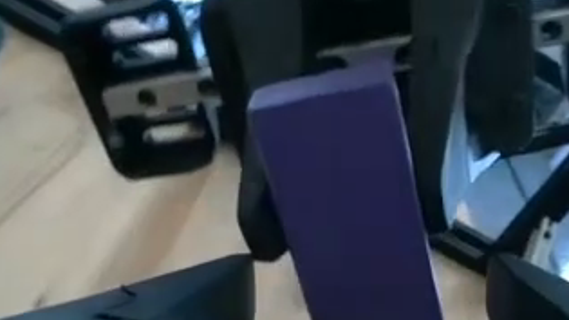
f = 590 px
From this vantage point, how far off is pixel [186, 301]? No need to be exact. ~8 cm.
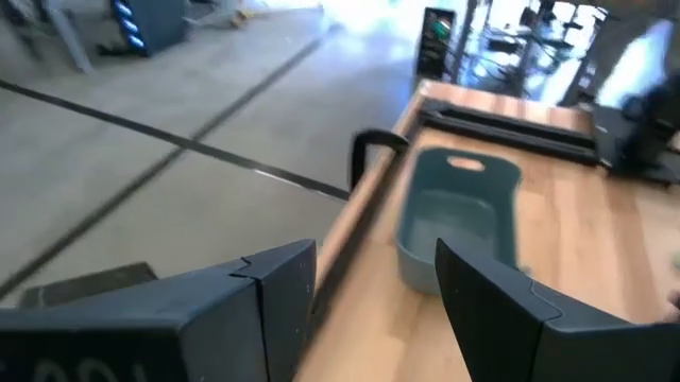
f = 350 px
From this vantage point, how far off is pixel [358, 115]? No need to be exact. ~229 cm.
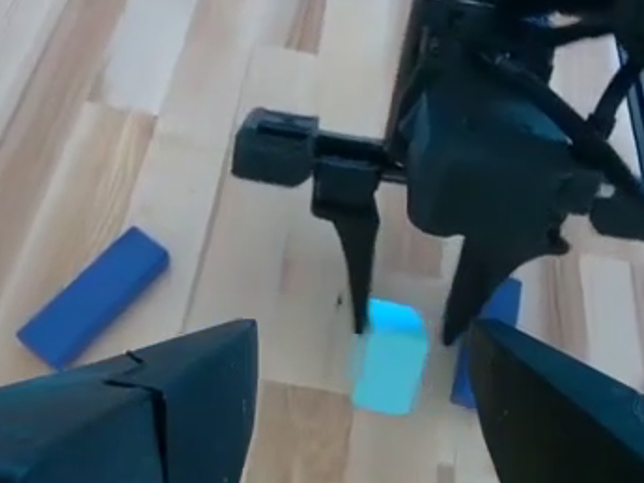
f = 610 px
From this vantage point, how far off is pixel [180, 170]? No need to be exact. ~34 cm.
